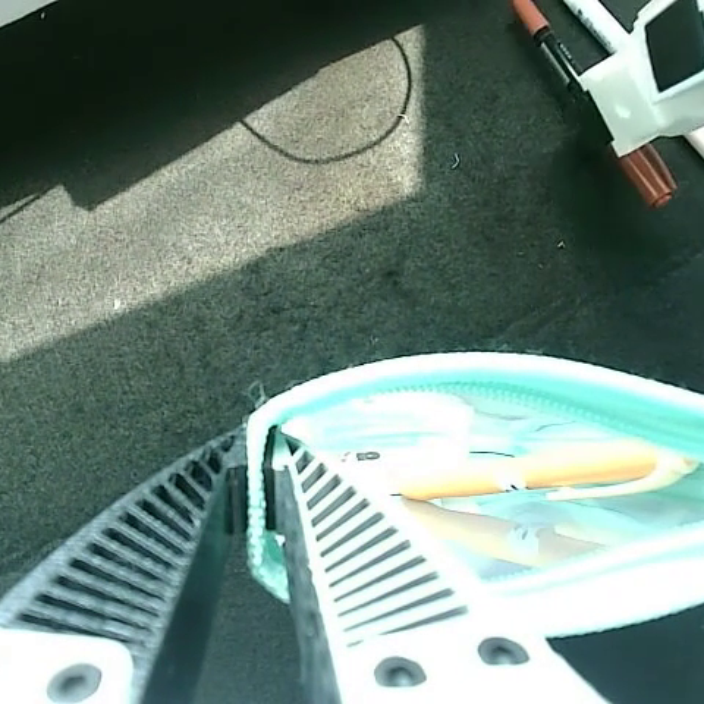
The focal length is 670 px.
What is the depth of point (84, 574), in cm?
9.0
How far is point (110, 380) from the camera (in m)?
0.29
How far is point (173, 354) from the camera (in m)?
0.29
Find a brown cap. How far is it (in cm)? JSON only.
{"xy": [644, 167], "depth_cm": 27.9}
